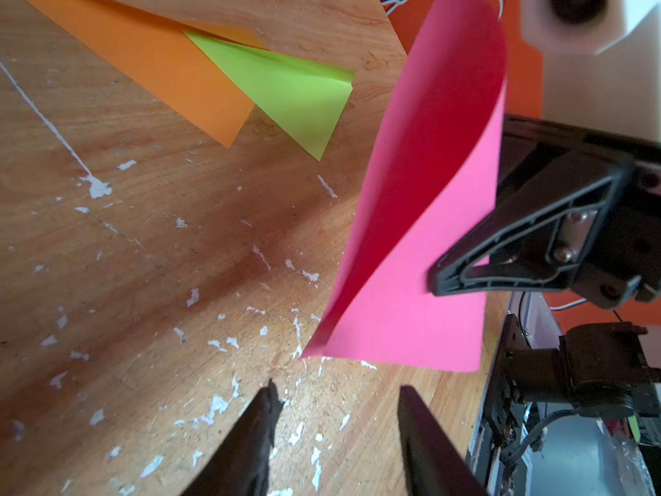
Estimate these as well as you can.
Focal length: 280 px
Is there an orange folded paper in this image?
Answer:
Yes
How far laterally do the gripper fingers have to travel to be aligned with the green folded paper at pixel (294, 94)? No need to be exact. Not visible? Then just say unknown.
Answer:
The side offset from the fingertips to the green folded paper at pixel (294, 94) works out to 4 cm left.
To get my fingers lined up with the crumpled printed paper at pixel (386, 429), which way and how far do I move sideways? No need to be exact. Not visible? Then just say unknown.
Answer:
unknown
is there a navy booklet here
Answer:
No
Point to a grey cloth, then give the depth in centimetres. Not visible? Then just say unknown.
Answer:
unknown
